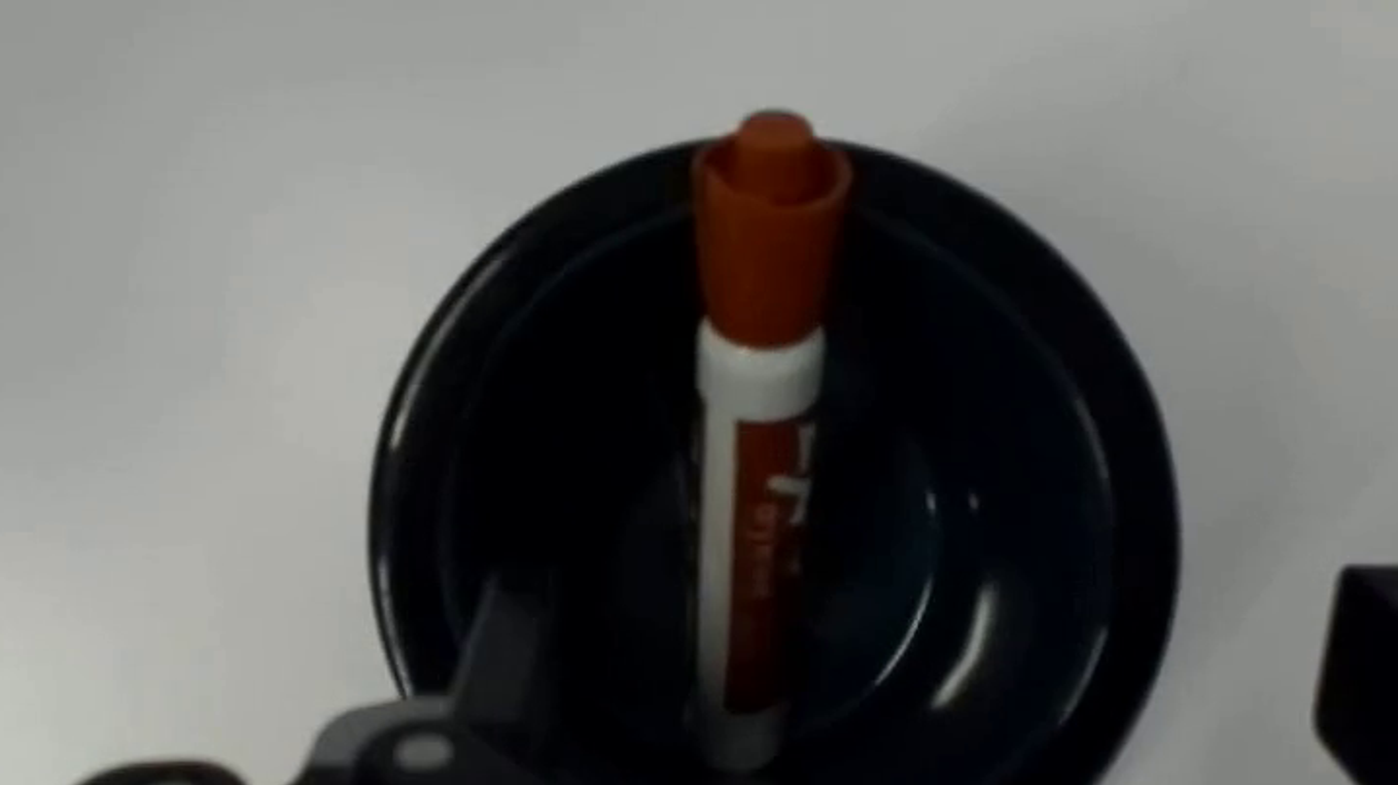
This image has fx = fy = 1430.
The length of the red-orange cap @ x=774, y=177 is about 2.9 cm.
